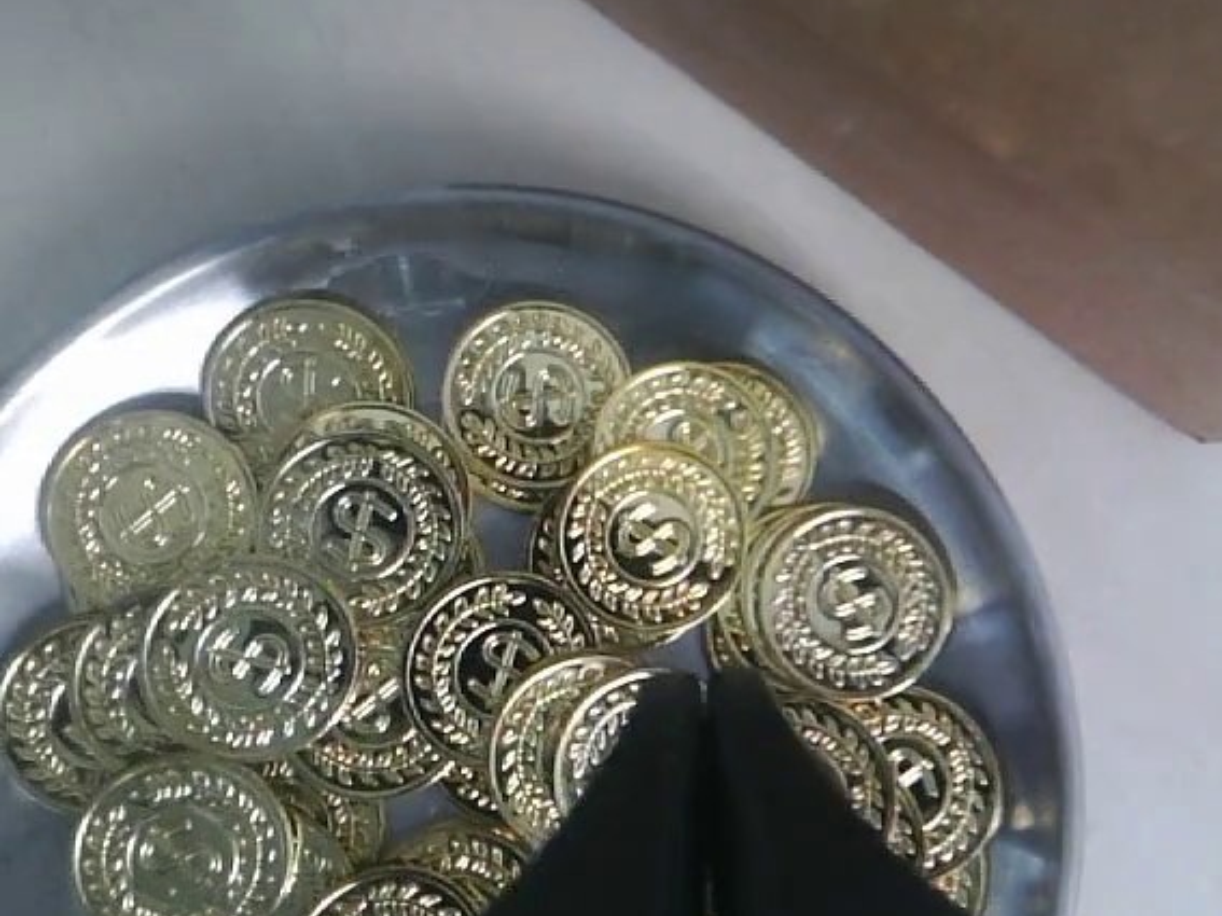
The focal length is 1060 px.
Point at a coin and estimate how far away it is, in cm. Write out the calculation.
Pixel: (151, 501)
Opposite edges: (47, 539), (240, 455)
Size in pixels = sqrt((240 - 47)^2 + (539 - 455)^2) = 210 px
Actual size ≈ 3.4 cm
Depth = focal length * actual size / size in pixels = 1060 * 3.4 / 210 = 17.2 cm
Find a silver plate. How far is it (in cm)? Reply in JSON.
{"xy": [434, 257], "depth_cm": 19.0}
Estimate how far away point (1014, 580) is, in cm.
19.1
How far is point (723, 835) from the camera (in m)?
0.095
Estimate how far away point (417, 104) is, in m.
0.200
